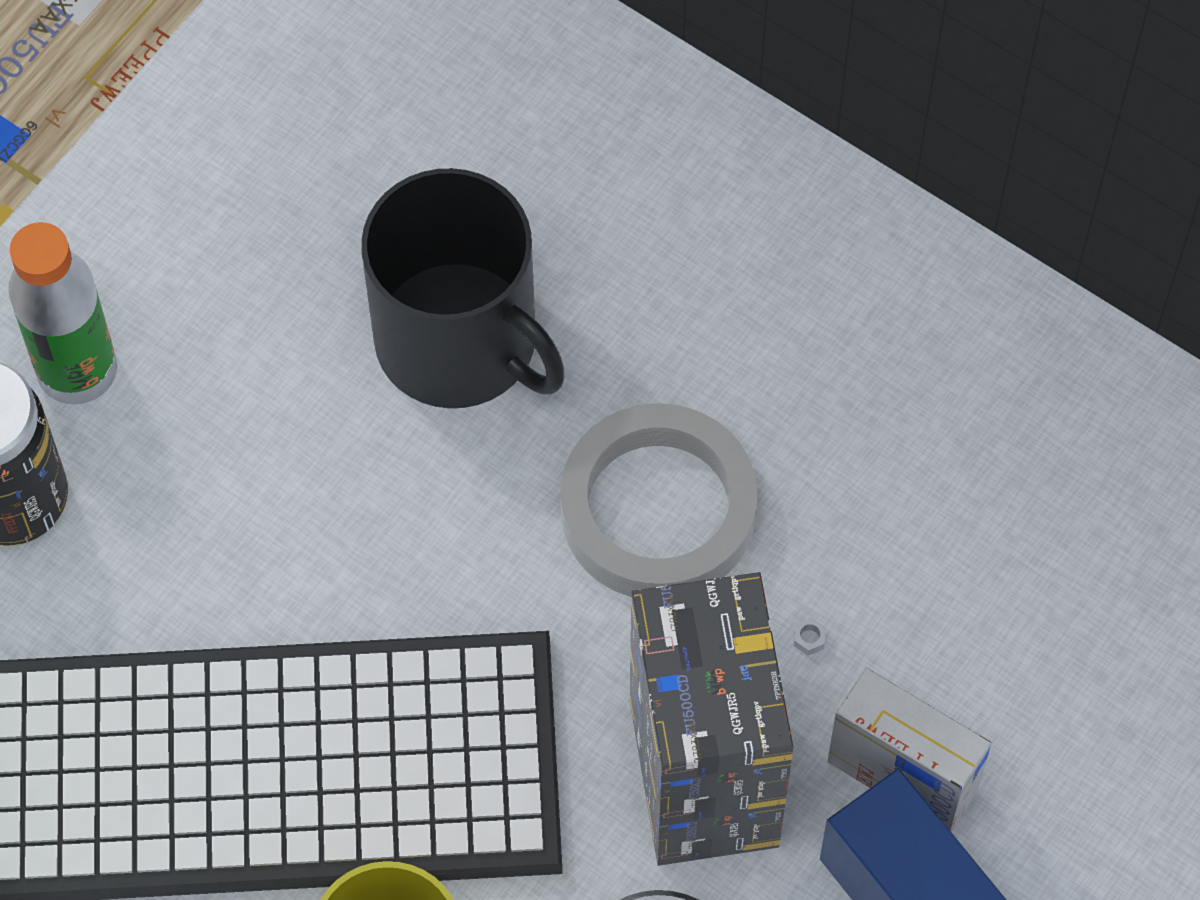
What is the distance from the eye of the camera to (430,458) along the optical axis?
1905mm

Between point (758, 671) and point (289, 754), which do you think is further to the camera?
point (289, 754)

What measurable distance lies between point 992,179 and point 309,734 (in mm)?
476

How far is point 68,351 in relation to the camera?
186.1 centimetres

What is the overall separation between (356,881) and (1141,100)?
0.548 metres

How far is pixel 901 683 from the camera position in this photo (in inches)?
72.89

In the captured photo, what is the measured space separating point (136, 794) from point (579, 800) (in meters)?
0.228

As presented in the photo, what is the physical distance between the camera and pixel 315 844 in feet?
5.899

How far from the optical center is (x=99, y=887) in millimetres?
1792

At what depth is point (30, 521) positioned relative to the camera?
1859mm

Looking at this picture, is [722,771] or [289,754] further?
[289,754]

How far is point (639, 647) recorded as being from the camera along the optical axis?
170.6cm

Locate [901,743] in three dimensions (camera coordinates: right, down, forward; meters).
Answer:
(0.150, 0.146, 1.757)

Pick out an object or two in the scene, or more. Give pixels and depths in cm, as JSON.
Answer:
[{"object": "keyboard", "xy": [277, 766], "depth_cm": 181.5}, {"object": "mug", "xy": [454, 269], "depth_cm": 194.8}]

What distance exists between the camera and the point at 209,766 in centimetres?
181.9

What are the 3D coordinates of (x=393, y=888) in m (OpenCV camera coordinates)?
(-0.103, 0.218, 1.757)

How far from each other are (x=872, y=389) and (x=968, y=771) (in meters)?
0.260

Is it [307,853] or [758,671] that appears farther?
[307,853]
